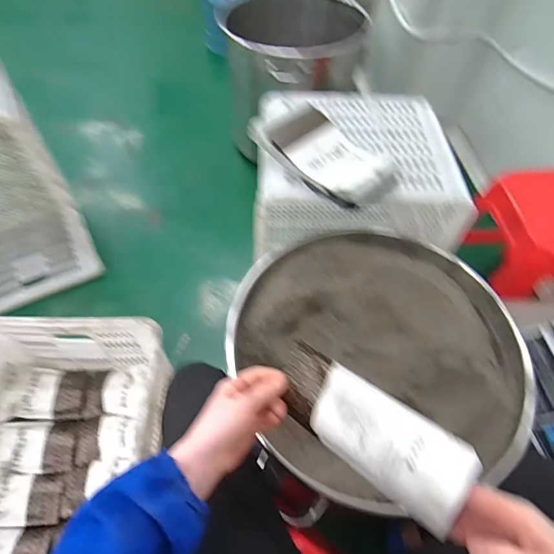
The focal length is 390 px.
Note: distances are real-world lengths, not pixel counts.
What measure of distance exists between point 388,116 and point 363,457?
2.594 ft

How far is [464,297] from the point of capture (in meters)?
0.772

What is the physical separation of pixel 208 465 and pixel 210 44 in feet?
7.285

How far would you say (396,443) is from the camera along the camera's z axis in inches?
15.16

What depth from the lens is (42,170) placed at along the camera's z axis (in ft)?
3.499

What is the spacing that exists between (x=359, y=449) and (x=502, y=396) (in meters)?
0.439

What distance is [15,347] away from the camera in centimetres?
99.3

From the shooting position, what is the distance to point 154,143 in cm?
208.0

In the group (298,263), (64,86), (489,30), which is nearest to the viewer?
(298,263)

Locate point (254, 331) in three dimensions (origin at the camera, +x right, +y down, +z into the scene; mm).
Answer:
(-42, 102, 736)

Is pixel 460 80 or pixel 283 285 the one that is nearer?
pixel 283 285

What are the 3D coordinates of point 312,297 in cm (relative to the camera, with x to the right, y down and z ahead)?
(7.1, 4.1, 79.0)

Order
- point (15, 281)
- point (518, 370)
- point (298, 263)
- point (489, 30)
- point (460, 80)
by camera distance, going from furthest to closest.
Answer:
point (460, 80)
point (489, 30)
point (15, 281)
point (298, 263)
point (518, 370)

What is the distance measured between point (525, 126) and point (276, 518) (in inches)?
64.59

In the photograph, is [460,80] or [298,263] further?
[460,80]

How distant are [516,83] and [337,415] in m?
1.632

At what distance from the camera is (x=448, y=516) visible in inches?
13.97

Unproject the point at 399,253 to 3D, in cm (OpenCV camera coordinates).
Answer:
(26.2, -5.1, 84.2)

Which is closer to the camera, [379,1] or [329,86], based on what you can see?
[329,86]

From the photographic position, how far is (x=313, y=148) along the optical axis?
76.9cm

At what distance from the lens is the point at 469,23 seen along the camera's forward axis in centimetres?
155.0

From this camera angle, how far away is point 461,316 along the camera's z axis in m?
0.773

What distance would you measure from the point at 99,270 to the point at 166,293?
9.91 inches
